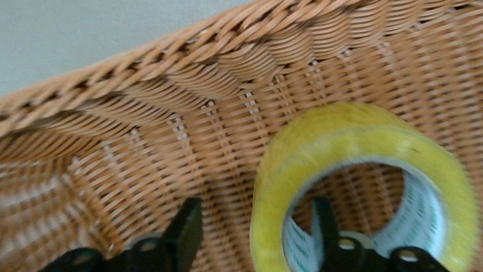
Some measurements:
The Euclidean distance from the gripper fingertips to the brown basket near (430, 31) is 14.0 centimetres.
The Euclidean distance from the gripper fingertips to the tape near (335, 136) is 5.7 centimetres.
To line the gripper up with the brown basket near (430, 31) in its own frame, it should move 9.8 centimetres right and 9.3 centimetres up.
